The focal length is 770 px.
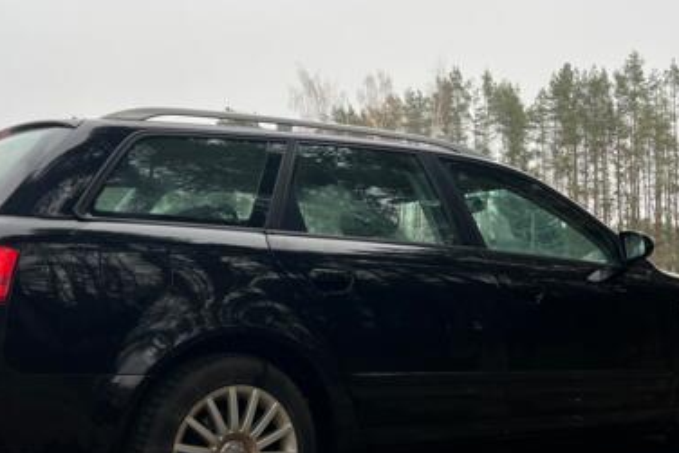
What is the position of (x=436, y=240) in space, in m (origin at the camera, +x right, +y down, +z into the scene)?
(0.43, 0.07, 3.51)

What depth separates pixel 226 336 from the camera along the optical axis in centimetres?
283

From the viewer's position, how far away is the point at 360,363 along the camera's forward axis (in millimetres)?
3089

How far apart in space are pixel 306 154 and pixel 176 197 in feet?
2.13

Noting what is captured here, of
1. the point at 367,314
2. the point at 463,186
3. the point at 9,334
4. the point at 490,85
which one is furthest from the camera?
the point at 490,85

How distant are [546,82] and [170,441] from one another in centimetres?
5515

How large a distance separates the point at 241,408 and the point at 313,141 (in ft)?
4.03

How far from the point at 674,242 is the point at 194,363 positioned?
186ft

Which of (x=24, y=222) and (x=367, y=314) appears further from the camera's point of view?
(x=367, y=314)

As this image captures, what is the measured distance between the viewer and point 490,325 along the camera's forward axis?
347cm

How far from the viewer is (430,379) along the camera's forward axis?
3256 mm

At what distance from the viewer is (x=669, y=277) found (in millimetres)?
4235

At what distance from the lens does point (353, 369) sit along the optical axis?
10.1 feet

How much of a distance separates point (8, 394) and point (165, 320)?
22.3 inches

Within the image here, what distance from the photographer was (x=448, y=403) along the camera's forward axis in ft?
10.8

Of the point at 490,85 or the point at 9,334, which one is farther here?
the point at 490,85

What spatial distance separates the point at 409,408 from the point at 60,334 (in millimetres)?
1441

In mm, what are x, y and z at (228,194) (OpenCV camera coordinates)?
(-445, -128, 3099)

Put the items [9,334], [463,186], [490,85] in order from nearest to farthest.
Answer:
1. [9,334]
2. [463,186]
3. [490,85]

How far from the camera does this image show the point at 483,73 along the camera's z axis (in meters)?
55.1

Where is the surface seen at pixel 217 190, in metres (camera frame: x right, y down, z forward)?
(-0.49, -0.14, 3.09)

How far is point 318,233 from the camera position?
319cm

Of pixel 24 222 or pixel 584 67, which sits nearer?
pixel 24 222
